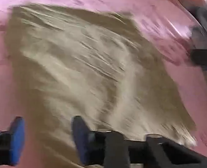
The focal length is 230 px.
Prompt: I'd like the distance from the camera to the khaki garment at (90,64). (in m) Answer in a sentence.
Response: The estimated depth of the khaki garment at (90,64) from the camera is 0.268 m.

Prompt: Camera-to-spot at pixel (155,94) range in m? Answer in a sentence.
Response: Looking through the camera, the spot at pixel (155,94) is about 0.283 m away.

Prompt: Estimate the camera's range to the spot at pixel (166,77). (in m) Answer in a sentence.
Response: The estimated depth of the spot at pixel (166,77) from the camera is 0.309 m.

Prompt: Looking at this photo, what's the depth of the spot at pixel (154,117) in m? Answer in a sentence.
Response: The camera depth at the spot at pixel (154,117) is 0.259 m.

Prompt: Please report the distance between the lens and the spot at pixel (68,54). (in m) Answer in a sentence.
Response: The estimated depth of the spot at pixel (68,54) from the camera is 0.266 m.

